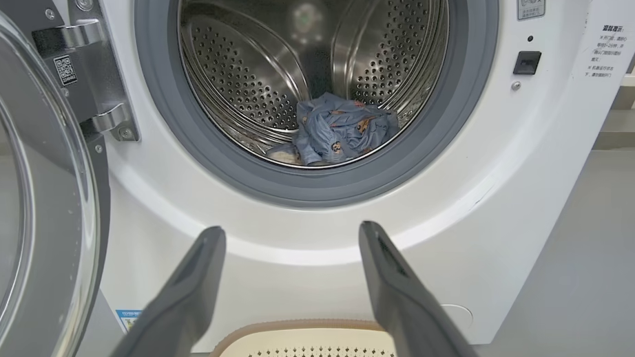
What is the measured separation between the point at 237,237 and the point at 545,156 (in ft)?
1.208

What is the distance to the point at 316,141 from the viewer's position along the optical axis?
1.714 ft

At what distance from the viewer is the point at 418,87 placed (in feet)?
2.250

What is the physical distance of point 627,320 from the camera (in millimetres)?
610

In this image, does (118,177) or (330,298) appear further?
(330,298)

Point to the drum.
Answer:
[248, 71]

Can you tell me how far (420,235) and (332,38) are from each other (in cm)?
42.0

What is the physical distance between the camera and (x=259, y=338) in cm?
46.2

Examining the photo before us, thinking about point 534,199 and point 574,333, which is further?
point 574,333

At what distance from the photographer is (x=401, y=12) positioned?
2.101ft

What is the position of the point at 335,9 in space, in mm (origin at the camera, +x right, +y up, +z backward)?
(31, 311, -619)

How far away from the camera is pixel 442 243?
0.441 metres

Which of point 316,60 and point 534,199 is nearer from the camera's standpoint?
point 534,199

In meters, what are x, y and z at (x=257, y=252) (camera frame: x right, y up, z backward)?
(-0.079, -0.096, -0.436)

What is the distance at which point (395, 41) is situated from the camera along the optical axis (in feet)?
2.203

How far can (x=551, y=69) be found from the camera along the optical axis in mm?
338

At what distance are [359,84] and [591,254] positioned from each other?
627 millimetres

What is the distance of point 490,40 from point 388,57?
38.2 cm
